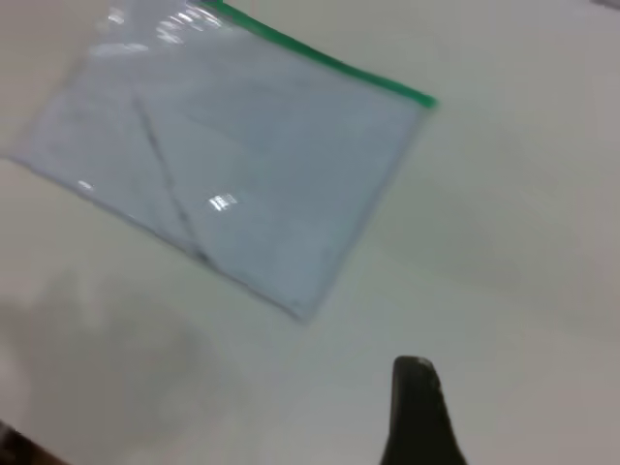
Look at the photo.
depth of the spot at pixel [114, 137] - 0.529 metres.
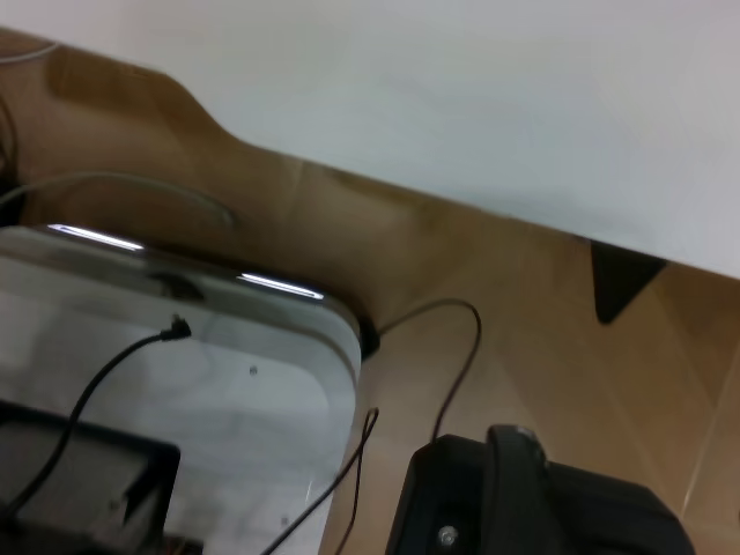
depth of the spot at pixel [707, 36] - 0.385 metres.
